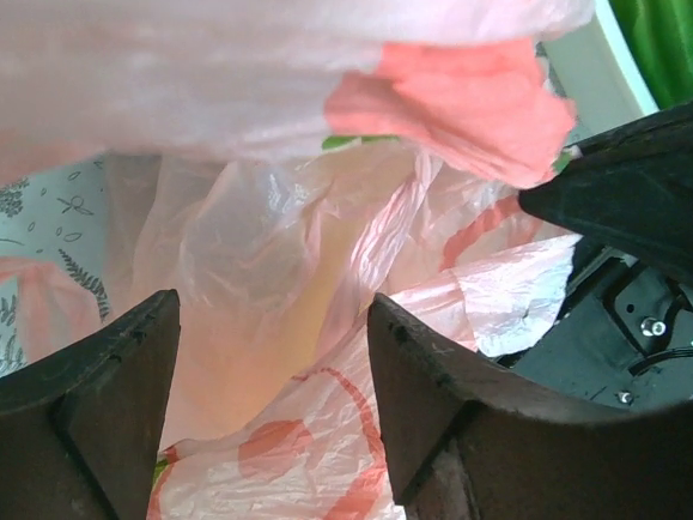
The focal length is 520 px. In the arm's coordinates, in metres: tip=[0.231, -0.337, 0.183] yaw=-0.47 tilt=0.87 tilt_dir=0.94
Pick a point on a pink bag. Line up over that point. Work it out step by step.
Pink bag: pixel (58, 310)
Going straight down, the gripper lands at: (222, 263)
Error right in the picture ≈ -0.096 m
Error up in the picture ≈ -0.027 m
Picture right, in the arm's axes = (cos(yaw), sin(yaw)) = (cos(-0.47), sin(-0.47)) = (0.892, -0.453)
Picture up, in the arm's axes = (-sin(yaw), cos(yaw)) = (0.453, 0.892)
Move = error right × picture right + error up × picture up = -0.096 × (0.892, -0.453) + (-0.027) × (0.453, 0.892) = (-0.098, 0.019) m
Target = tip + move = (0.231, -0.337) + (-0.098, 0.019) = (0.133, -0.318) m
Length of the move = √((-0.098)² + 0.019²) = 0.100 m
Lined up before moving (within 0.02 m)? 0.100 ≥ 0.02, so no
